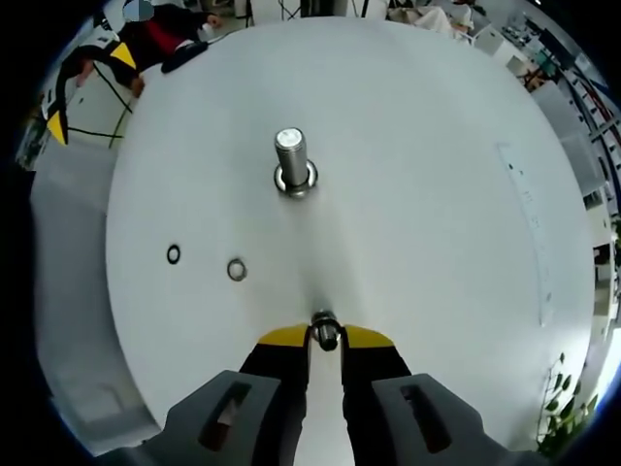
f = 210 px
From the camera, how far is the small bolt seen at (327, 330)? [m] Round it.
~0.12 m.
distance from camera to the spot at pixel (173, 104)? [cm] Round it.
~20 cm.
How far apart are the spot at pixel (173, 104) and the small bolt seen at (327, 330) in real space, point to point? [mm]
~352 mm.
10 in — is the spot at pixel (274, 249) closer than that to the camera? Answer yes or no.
Yes.
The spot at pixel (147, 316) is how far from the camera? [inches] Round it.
~6 in.
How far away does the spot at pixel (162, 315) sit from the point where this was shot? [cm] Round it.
~15 cm.
